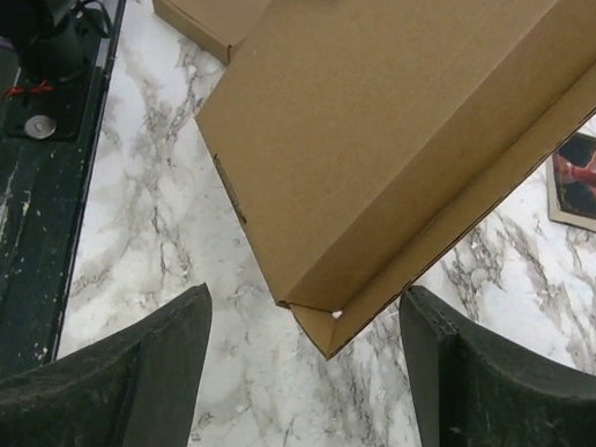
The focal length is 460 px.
How far away does the point at <263, 205> sit from the point where this was shot? Roughly is fine.
Answer: 18 cm
Give the depth of the point at <220, 433> relative to the camera. Roughly is fine.
Answer: 37 cm
Which one is deeper in the image, the point at <356, 190> or the point at <370, 378>?
Answer: the point at <370, 378>
